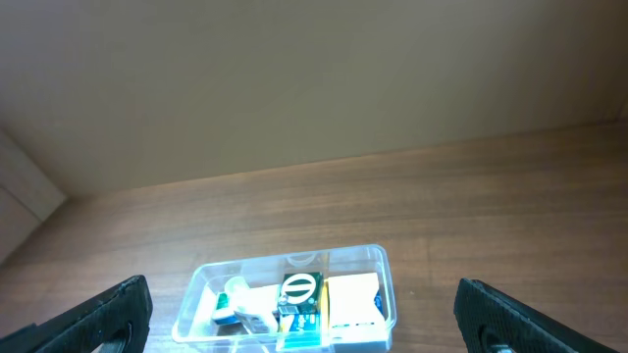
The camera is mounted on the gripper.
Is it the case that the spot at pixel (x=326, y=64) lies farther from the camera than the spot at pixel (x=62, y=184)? No
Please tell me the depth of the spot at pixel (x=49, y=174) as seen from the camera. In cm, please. 98.8
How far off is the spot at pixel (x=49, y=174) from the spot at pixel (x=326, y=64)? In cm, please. 93.5
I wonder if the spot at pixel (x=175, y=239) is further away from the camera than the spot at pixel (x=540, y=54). Yes
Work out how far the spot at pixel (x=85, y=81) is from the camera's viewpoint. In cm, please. 77.0
